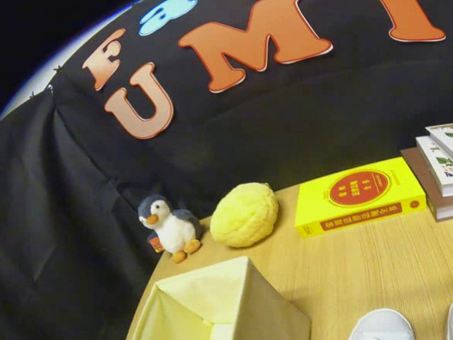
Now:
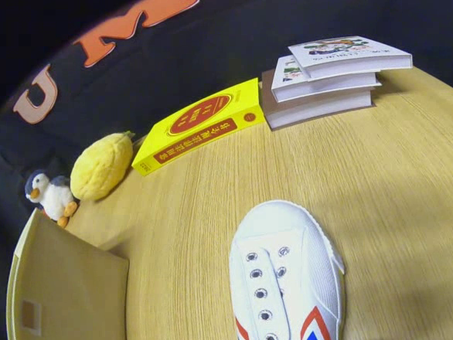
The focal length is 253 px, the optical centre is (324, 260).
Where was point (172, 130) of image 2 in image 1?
[332, 198]
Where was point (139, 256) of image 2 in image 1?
[323, 316]
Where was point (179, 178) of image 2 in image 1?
[354, 250]
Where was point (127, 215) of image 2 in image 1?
[291, 273]
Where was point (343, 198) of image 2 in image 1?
out of view
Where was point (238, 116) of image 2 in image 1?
[405, 202]
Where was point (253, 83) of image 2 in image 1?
[403, 164]
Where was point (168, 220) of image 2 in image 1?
[354, 289]
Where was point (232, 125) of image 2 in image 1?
[398, 209]
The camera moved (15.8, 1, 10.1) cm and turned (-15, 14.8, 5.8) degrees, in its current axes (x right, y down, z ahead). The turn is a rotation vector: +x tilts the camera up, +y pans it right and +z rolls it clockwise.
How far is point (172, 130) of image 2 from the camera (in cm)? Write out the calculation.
Same point in image 1: (332, 198)
Lens distortion: too large to triangulate
Depth ≈ 35.4 cm
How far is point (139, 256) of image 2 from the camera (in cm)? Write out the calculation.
Same point in image 1: (323, 316)
Lens distortion: too large to triangulate
Depth ≈ 28.9 cm
